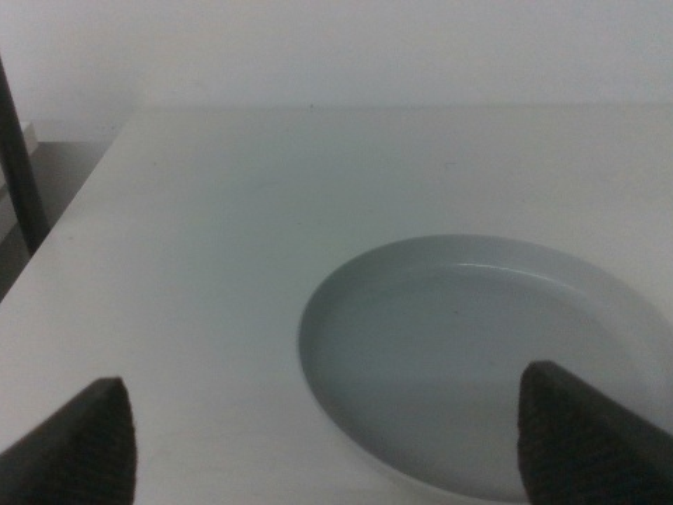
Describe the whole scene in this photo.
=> A shallow, rounded grey dish sits on a pale tabletop, with a plain light wall behind it. Two dark gripper fingers reach in from the bottom of the view, and a dark pole stands at the left edge.
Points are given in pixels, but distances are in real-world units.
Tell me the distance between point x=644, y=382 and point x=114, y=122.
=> 20.4 inches
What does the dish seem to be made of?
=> Smooth plastic or glazed ceramic
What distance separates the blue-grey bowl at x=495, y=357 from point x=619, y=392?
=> 2.3 inches
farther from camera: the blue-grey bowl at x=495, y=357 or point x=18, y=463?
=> the blue-grey bowl at x=495, y=357
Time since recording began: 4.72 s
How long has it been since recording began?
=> It has been 4.72 seconds since recording began.
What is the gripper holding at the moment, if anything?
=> The gripper's fingers are open and it isn't holding anything.
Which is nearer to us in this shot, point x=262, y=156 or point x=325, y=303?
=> point x=325, y=303
